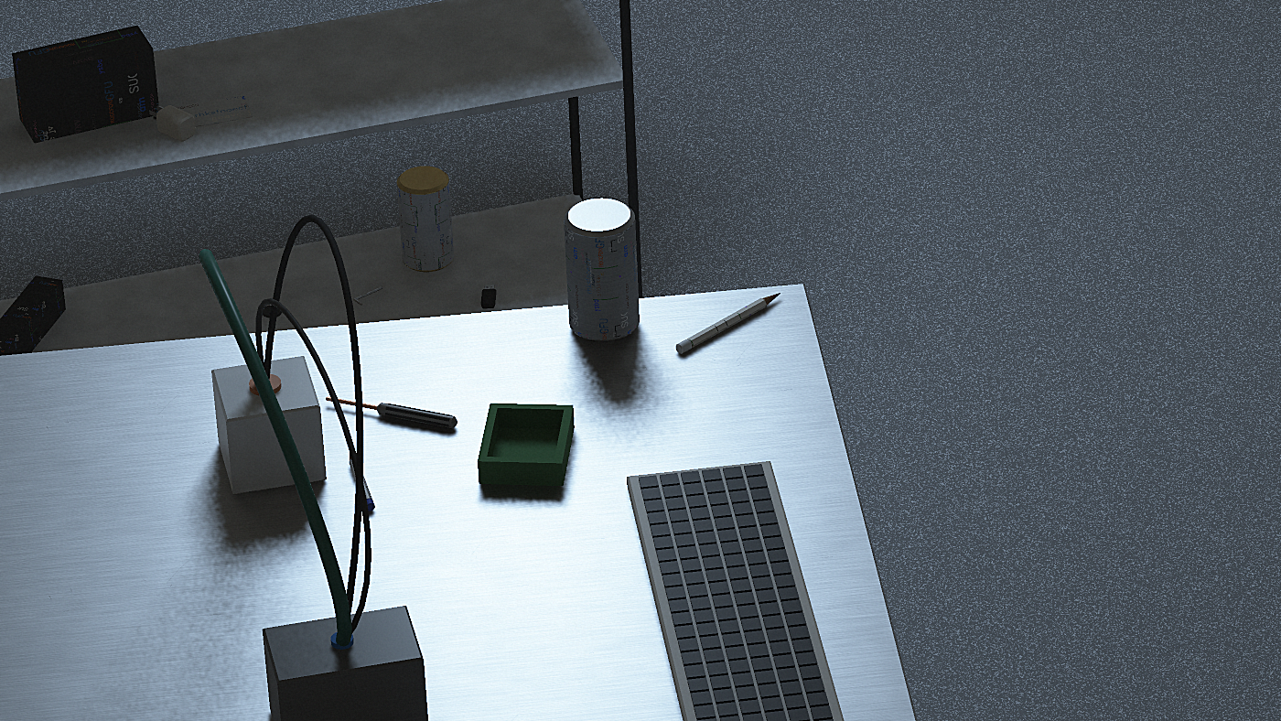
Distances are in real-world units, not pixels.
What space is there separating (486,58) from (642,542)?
1853 millimetres

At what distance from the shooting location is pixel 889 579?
5.719 meters

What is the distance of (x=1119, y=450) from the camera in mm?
5921

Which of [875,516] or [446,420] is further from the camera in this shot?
[875,516]

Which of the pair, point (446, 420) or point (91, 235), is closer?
point (446, 420)

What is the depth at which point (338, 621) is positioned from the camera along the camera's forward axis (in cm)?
406.7

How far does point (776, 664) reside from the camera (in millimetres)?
4177

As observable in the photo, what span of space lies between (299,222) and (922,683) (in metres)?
1.504

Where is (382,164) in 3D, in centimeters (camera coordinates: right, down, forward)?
(-34.0, -25.9, 654.0)

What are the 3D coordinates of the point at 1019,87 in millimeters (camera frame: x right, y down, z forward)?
(508, -366, 6647)

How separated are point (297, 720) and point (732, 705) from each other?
36.1cm

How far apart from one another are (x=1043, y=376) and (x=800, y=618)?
1.874 m

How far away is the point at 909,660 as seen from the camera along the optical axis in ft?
18.335

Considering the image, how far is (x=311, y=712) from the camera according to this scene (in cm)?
408.9

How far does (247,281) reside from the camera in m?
6.290

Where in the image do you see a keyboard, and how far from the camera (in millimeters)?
(731, 596), 4267 millimeters

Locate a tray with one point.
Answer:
(526,444)

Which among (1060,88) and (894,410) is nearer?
(894,410)

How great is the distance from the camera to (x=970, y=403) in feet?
19.738
